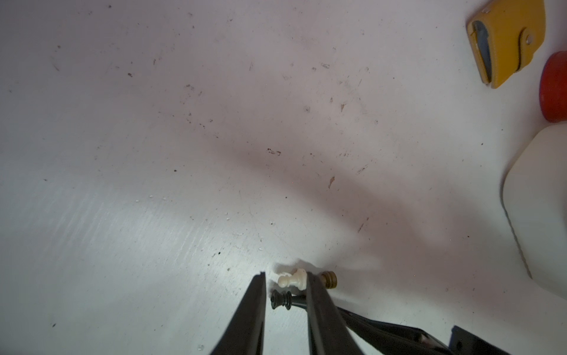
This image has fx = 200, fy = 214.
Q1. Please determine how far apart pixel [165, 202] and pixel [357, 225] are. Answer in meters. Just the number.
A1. 0.166

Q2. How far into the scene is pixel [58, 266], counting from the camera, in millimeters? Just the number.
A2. 123

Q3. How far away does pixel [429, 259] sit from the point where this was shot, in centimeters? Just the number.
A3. 23.1

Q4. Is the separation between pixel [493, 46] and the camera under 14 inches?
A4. yes

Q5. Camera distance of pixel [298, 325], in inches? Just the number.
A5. 7.2

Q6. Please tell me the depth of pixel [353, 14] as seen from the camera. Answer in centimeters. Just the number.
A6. 17.2

